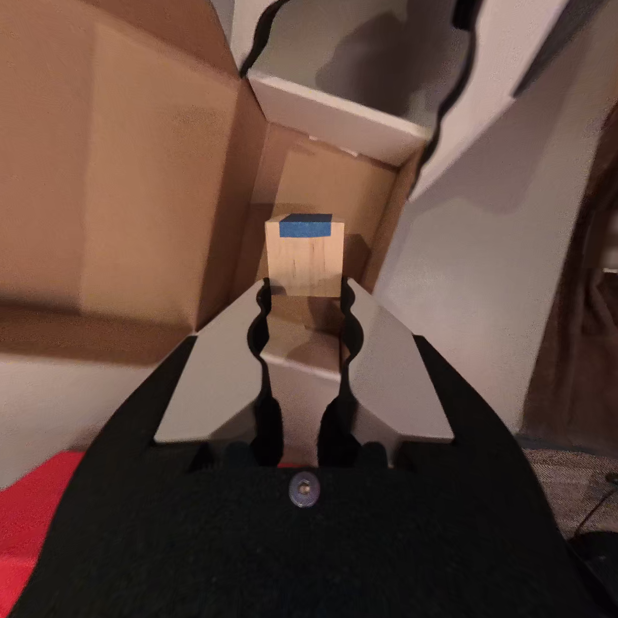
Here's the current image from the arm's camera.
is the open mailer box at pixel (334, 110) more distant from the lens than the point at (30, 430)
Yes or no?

no

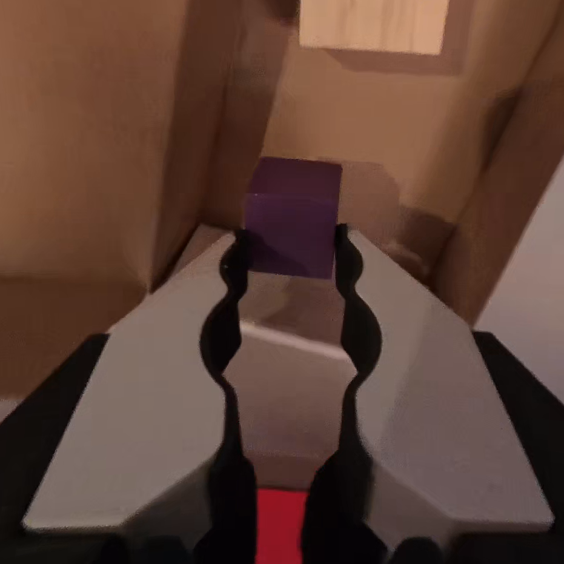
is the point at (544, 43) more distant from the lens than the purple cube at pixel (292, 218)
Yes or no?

yes

